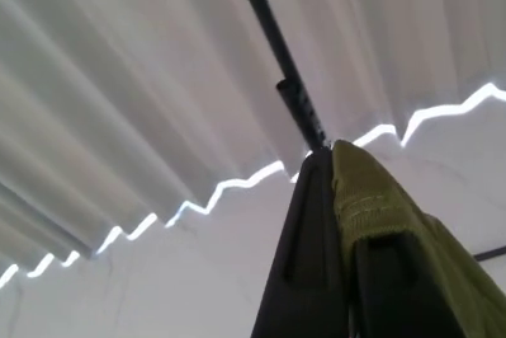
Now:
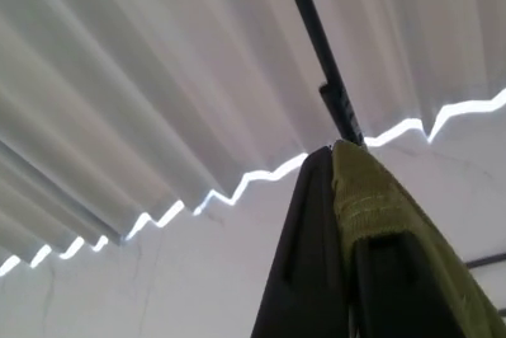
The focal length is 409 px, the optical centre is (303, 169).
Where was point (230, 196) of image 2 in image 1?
[204, 205]
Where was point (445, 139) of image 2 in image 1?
[418, 142]
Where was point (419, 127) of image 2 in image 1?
[392, 132]
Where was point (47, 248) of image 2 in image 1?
[14, 267]
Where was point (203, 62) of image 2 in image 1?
[172, 69]
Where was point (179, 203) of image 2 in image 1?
[152, 216]
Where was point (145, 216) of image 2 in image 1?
[116, 230]
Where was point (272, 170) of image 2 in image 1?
[246, 178]
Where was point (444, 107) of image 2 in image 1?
[416, 111]
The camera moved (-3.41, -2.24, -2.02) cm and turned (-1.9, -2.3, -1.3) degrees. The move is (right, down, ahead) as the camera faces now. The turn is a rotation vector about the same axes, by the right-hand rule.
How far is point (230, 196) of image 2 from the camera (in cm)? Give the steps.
In image 1: (204, 205)
Lens distortion: small
Without the rotation = (204, 205) rotated by (1.9, 2.3, 1.3) degrees = (221, 189)
Parallax in x = 221 - 230 = -9 px, too small to triangulate
Estimated depth ≈ 166.6 cm
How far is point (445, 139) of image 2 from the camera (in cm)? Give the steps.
In image 1: (418, 142)
Lens distortion: small
Without the rotation = (418, 142) rotated by (1.9, 2.3, 1.3) degrees = (437, 131)
Parallax in x = 437 - 445 = -8 px, too small to triangulate
Estimated depth ≈ 143.5 cm
